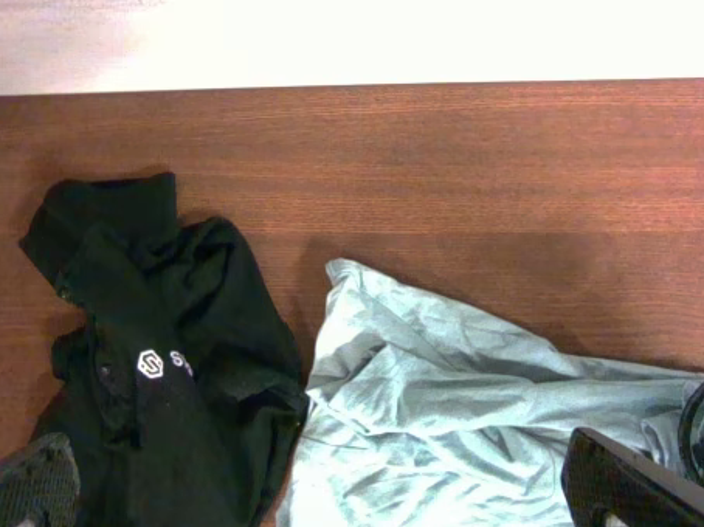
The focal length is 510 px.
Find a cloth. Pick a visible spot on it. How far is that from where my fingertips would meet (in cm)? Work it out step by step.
Where the fingertips would meet: pixel (318, 457), depth ≈ 9.5 cm
Cloth: pixel (176, 409), depth ≈ 37.4 cm
Forward = object depth - fingertip depth = 37.4 - 9.5 = 27.9 cm
Right of the fingertips ≈ -10.9 cm
Down from the fingertips ≈ 6.3 cm
Distance = √(forward² + right² + down²) = √(27.9² + (-10.9)² + 6.3²) = 30.6 cm
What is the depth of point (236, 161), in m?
0.481
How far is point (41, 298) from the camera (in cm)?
46.9
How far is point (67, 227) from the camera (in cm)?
40.0
